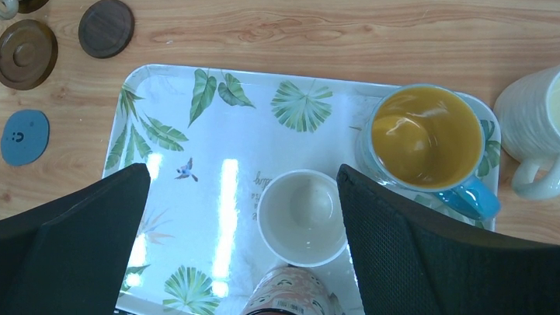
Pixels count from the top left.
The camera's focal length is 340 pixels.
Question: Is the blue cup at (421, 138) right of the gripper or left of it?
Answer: right

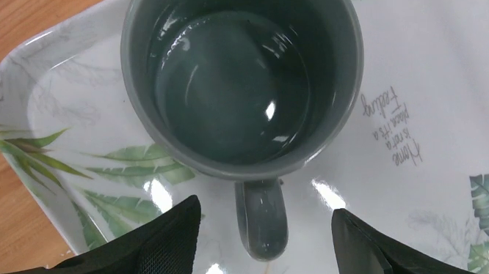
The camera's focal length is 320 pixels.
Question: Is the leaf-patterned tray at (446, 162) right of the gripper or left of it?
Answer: right

